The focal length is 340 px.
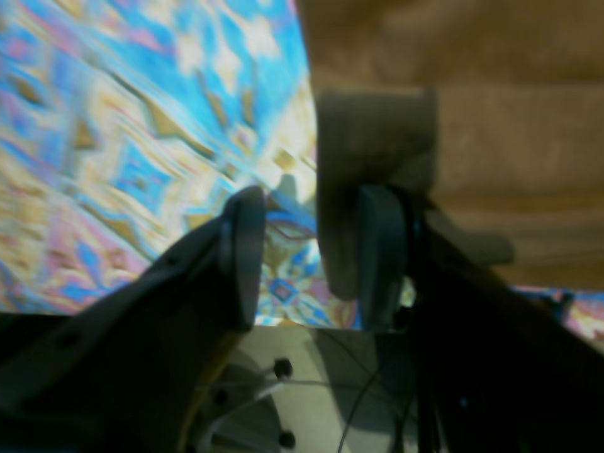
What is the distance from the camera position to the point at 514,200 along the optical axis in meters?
0.114

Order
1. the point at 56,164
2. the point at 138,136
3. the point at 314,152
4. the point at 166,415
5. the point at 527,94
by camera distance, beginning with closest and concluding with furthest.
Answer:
the point at 166,415 < the point at 527,94 < the point at 314,152 < the point at 138,136 < the point at 56,164

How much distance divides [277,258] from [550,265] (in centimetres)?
11.5

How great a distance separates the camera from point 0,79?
0.179 m

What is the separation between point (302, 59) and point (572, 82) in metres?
0.090

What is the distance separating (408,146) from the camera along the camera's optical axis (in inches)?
4.70

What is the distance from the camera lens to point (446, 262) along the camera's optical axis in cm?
8.3

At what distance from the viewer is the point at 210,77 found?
143 millimetres

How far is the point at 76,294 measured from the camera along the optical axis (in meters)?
0.234

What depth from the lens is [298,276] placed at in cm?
17.2

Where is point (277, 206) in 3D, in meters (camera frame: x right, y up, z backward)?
(-0.011, 0.009, -0.160)

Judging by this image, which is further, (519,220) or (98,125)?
(98,125)

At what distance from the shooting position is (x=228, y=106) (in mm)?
146

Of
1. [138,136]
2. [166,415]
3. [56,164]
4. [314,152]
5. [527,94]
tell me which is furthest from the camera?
[56,164]

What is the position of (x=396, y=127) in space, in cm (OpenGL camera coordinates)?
(3.3, 3.5, -11.8)

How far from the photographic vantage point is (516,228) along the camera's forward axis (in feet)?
0.378

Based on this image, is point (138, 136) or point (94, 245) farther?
point (94, 245)

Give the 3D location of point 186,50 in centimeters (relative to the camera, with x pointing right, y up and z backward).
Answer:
(-4.7, 7.2, -14.2)

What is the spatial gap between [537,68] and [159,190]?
6.51 inches

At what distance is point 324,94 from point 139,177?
0.105 meters

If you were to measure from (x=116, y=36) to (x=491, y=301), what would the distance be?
17.2 centimetres

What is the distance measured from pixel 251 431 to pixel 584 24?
1.671 meters

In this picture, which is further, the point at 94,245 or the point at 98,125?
the point at 94,245
